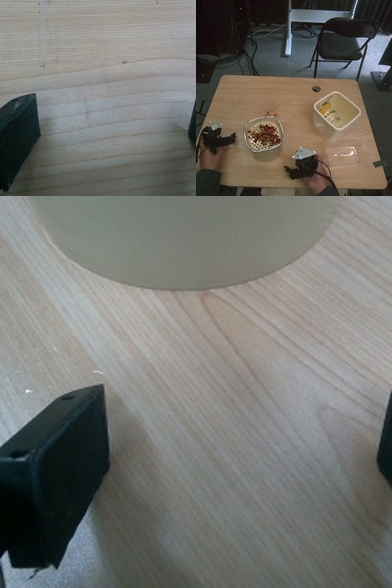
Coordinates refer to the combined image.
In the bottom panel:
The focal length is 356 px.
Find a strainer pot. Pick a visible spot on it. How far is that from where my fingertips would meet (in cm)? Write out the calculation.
Where the fingertips would meet: pixel (236, 419), depth ≈ 11.2 cm
Strainer pot: pixel (185, 237), depth ≈ 11.1 cm
Forward = object depth − fingertip depth = 11.1 − 11.2 = -0.1 cm
Right of the fingertips ≈ -1.6 cm
Down from the fingertips ≈ -5.7 cm
Distance = √(forward² + right² + down²) = √((-0.1)² + (-1.6)² + (-5.7)²) = 5.9 cm
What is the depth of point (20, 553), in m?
0.06
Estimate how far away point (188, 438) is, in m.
0.10
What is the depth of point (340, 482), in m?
0.10
